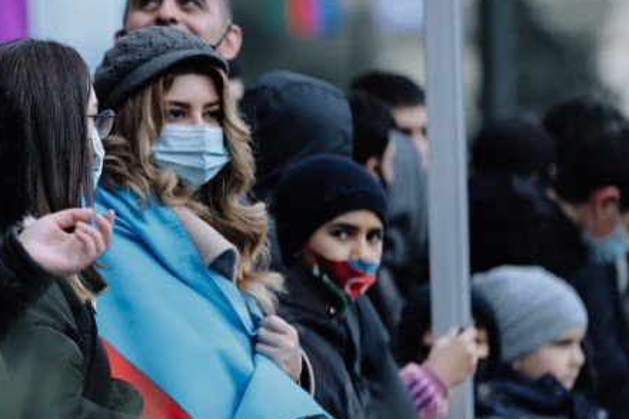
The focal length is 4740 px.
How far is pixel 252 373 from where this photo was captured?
352 inches

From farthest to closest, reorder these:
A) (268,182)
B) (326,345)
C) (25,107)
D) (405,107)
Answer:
(405,107) → (268,182) → (326,345) → (25,107)

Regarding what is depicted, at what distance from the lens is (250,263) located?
9.41 meters

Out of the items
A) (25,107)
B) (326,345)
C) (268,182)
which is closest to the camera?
(25,107)

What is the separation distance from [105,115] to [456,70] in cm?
167

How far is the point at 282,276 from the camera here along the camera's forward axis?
9.91 meters

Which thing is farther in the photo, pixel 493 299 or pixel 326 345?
pixel 493 299

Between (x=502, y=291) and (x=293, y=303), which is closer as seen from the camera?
(x=293, y=303)

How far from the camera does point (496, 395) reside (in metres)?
12.2

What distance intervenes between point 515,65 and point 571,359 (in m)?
49.2

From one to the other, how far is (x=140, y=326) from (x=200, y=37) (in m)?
1.92

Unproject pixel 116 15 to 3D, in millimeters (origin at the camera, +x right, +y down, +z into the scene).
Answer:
(-892, -876, 21337)

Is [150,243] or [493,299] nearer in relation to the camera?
[150,243]

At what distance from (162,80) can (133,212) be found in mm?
398

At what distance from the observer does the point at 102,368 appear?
26.6ft

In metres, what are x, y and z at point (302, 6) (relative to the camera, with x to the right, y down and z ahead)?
(-0.16, -2.67, 62.27)

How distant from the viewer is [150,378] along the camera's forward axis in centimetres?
885

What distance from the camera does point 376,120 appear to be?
1350 centimetres

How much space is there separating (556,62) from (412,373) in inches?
2116

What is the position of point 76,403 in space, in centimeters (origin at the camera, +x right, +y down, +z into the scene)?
(-32, 26, 644)

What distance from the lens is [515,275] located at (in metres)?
12.4

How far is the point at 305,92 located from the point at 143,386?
3.21 meters

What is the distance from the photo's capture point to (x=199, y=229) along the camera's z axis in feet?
30.0
